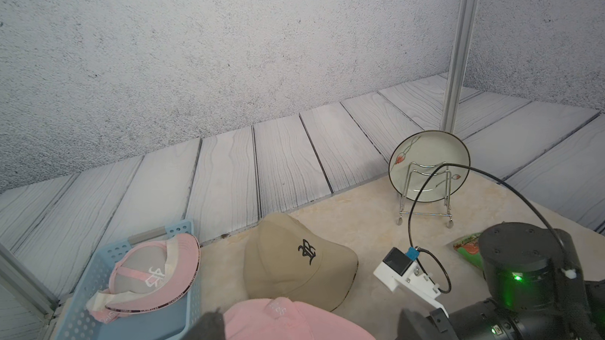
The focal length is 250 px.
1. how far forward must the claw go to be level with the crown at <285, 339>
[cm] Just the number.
13.6
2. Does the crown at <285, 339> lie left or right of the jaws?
left
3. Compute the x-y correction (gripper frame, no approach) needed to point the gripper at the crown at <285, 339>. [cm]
left by 2.3 / down by 23.0
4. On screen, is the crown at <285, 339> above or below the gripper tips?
below
